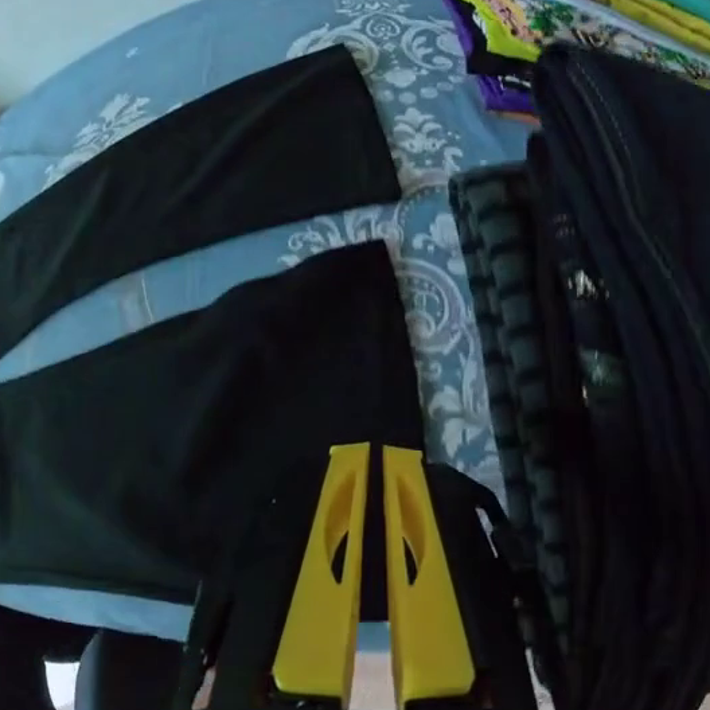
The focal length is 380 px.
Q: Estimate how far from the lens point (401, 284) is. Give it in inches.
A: 15.0 in.
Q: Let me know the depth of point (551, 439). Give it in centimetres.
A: 23.2 cm.
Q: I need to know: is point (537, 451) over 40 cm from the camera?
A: No.
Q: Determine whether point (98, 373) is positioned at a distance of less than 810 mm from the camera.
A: Yes.
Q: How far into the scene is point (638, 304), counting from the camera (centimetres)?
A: 16.3 cm.
